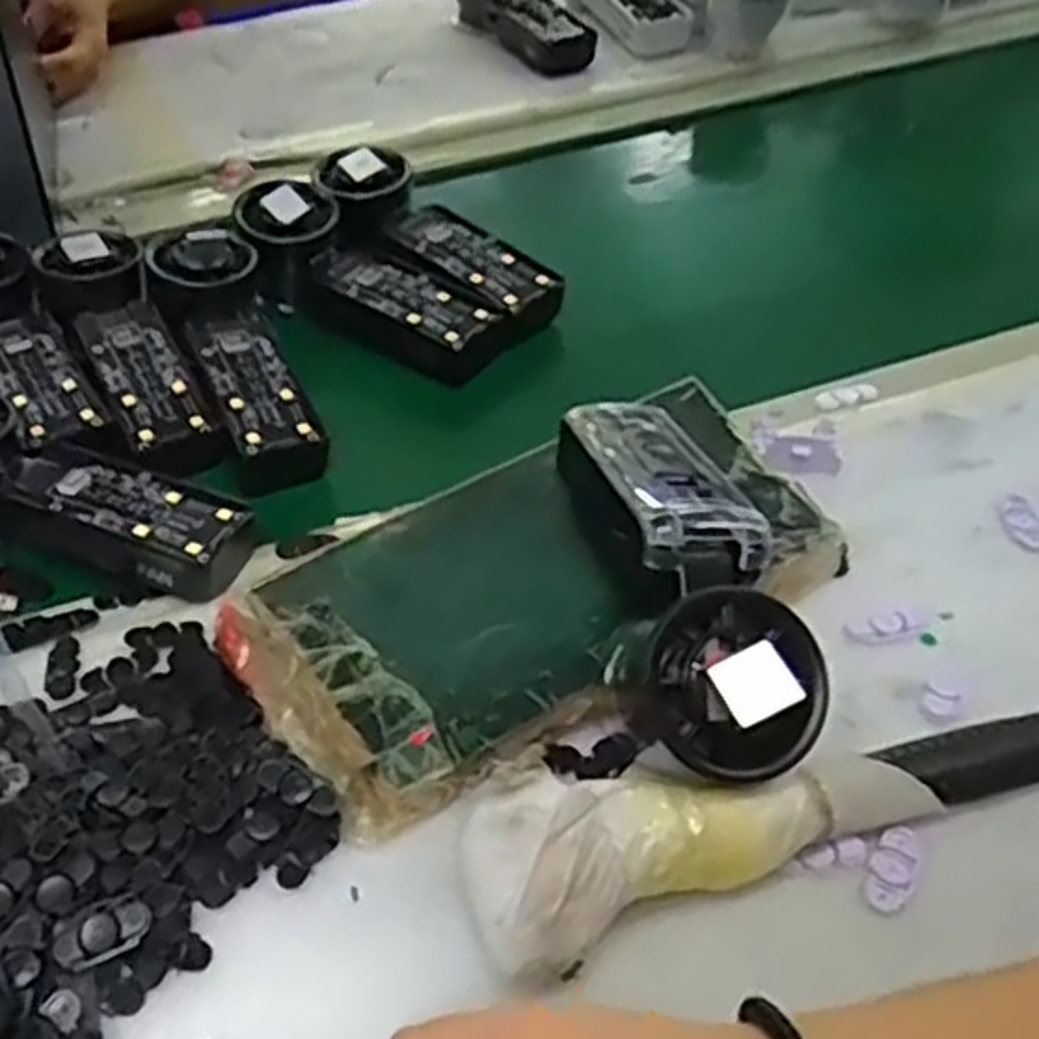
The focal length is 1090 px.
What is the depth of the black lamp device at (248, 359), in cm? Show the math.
Edges: (188, 230), (284, 489)
Real size ≈ 13.5 cm
Apparent size = √((284 - 188)² + (489 - 230)²) = 276 px
Depth = focal length × real size / apparent size = 1090 × 13.5 / 276 = 53.3 cm
